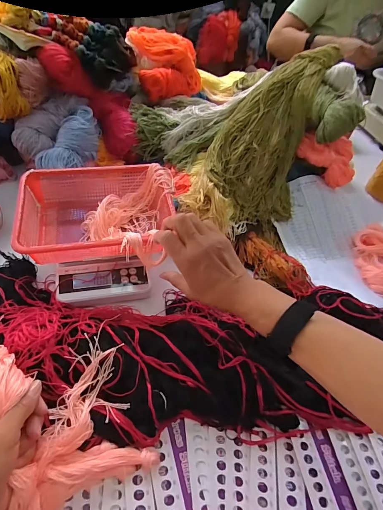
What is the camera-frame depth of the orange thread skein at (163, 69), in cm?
77.0
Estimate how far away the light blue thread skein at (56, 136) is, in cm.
60.2
